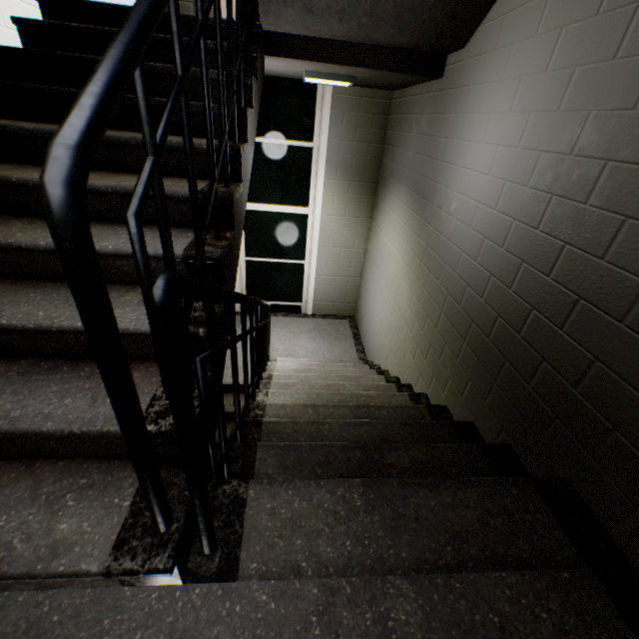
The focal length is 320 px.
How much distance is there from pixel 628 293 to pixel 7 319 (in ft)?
7.22

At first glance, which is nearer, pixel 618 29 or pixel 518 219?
pixel 618 29

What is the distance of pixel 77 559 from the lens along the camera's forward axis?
836mm

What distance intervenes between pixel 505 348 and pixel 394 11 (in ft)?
7.50

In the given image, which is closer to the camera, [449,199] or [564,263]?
[564,263]

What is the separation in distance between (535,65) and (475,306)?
1306mm

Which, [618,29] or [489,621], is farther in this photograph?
[618,29]

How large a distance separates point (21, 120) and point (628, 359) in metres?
3.12

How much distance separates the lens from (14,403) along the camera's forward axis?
1.02m

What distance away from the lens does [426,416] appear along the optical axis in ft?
7.52

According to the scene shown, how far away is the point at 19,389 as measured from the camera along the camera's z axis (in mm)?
1070

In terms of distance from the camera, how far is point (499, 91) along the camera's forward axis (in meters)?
1.94

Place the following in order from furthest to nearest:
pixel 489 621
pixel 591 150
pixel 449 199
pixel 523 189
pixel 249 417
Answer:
1. pixel 449 199
2. pixel 249 417
3. pixel 523 189
4. pixel 591 150
5. pixel 489 621

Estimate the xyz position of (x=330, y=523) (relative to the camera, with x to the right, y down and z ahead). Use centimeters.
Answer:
(4, 72, 113)

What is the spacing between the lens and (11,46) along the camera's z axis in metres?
1.99

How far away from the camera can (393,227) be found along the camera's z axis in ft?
12.5

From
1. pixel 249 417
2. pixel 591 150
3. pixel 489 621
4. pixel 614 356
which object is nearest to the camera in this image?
pixel 489 621

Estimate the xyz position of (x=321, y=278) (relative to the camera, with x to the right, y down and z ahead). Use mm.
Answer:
(42, -698, 5383)

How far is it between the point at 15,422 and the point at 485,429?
2181 mm

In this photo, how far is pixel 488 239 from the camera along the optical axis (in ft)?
6.50

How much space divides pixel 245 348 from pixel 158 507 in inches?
36.6

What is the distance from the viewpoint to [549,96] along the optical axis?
155cm

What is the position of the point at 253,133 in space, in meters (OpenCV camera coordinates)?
(-0.44, -1.24, 2.13)
